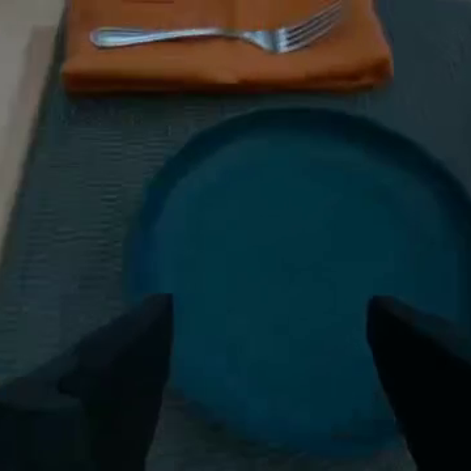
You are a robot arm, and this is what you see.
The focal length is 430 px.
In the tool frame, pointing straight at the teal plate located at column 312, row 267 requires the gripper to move down.
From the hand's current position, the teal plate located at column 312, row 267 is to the right.
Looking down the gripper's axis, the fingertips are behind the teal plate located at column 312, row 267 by 13 cm.
